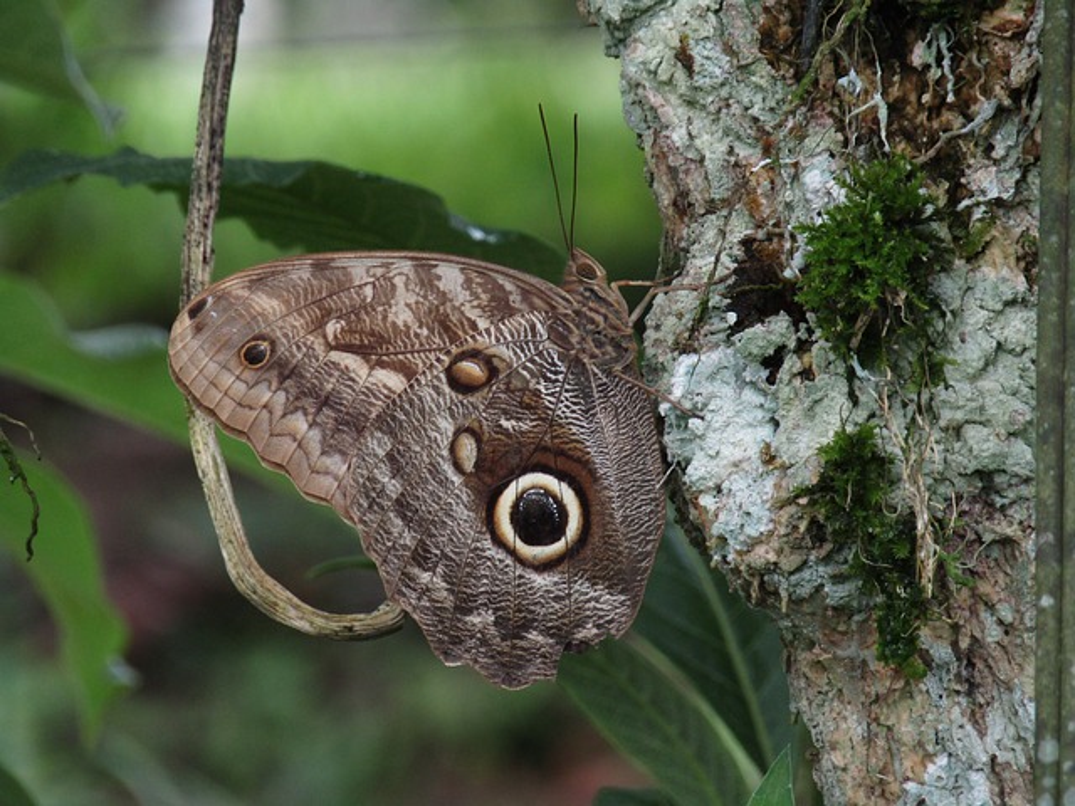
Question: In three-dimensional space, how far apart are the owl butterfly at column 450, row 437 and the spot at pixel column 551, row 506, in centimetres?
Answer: 2.2

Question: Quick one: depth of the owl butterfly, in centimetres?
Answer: 34.2

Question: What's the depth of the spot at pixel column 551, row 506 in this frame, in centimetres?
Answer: 33.9

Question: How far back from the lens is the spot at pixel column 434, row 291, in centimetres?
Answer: 34.2

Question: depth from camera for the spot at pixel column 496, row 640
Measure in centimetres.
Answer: 33.4

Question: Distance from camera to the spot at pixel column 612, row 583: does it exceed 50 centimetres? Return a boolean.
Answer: False

